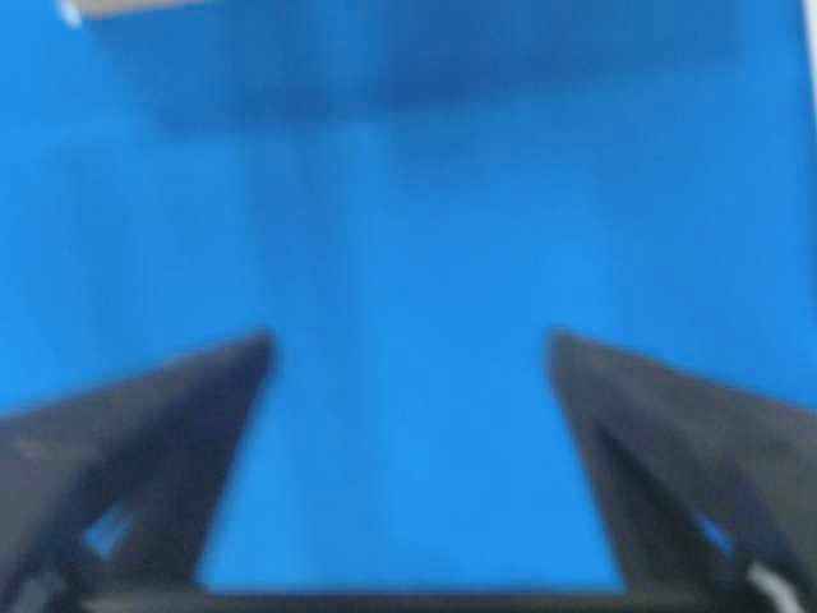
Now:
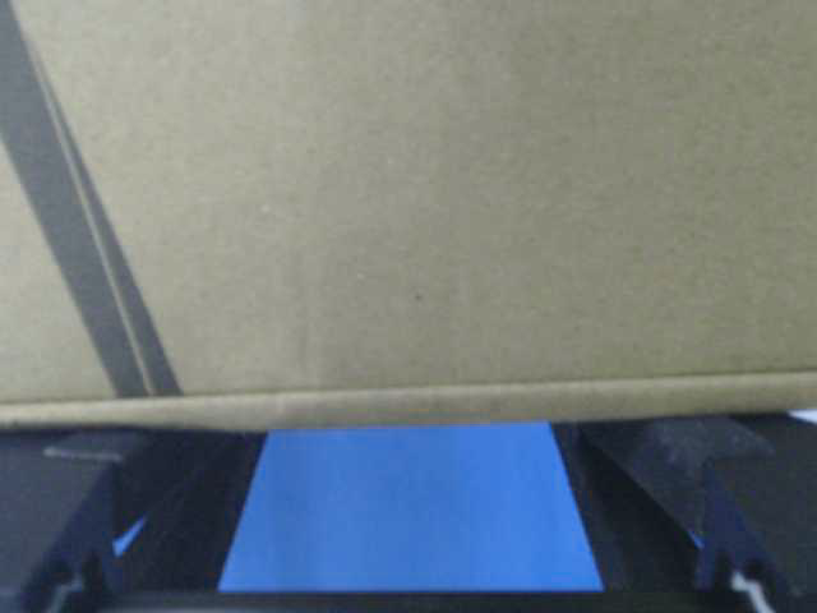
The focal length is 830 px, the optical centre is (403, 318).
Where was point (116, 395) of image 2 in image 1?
out of view
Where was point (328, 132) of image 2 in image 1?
out of view
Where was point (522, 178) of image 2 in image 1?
out of view
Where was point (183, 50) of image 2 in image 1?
out of view
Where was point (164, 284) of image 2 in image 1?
out of view
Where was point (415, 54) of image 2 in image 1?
out of view
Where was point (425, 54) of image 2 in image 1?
out of view
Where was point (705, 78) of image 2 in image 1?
out of view
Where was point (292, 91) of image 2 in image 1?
out of view
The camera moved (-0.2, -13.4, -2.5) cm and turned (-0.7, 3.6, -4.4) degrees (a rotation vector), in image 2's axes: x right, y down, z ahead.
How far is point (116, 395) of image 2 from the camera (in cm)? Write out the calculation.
In image 1: out of view, so can't triangulate
Depth: about 10.0 cm
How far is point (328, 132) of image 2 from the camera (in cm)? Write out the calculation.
In image 1: out of view, so can't triangulate
Depth: about 8.7 cm
